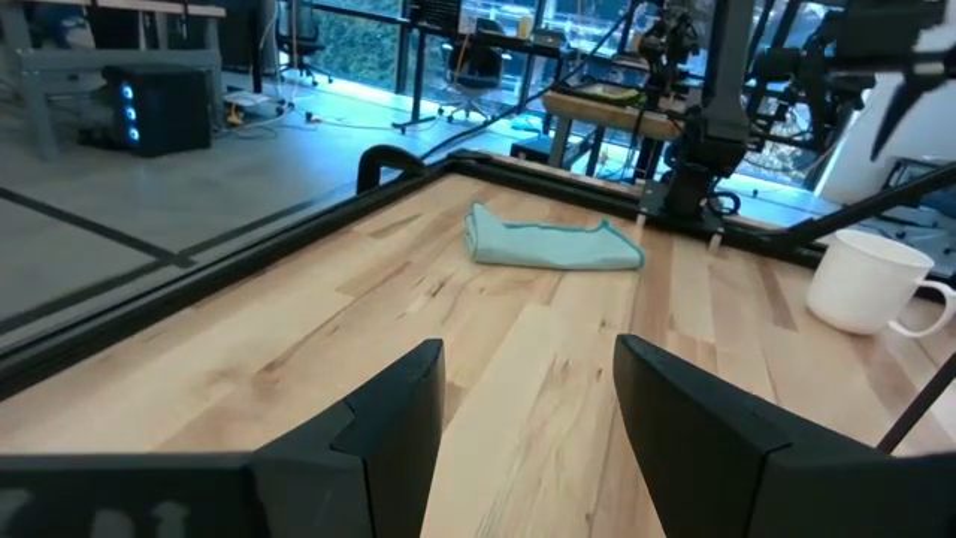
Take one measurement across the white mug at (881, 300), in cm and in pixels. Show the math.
Physical size ≈ 10.1 cm
Edge pixels: (872, 334), (899, 242)
Size in the image = √((899 − 872)² + (334 − 242)²) = 96 px
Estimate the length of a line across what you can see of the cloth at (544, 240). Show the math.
Physical size ≈ 21.2 cm
Edge pixels: (466, 230), (645, 255)
Size in the image = √((645 − 466)² + (255 − 230)²) = 181 px
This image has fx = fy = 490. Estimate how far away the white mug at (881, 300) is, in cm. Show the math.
Distance from the camera = focal length × physical size ÷ size in the image = 490 × 10.1 ÷ 96 = 51.6 cm
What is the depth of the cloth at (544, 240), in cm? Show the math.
Distance from the camera = focal length × physical size ÷ size in the image = 490 × 21.2 ÷ 181 = 57.4 cm
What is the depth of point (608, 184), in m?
0.84
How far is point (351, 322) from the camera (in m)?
0.39
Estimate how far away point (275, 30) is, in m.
3.91
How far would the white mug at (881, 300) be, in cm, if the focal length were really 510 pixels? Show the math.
Distance from the camera = focal length × physical size ÷ size in the image = 510 × 10.1 ÷ 96 = 53.7 cm
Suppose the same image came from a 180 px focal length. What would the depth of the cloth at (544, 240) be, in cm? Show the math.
Distance from the camera = focal length × physical size ÷ size in the image = 180 × 21.2 ÷ 181 = 21.1 cm
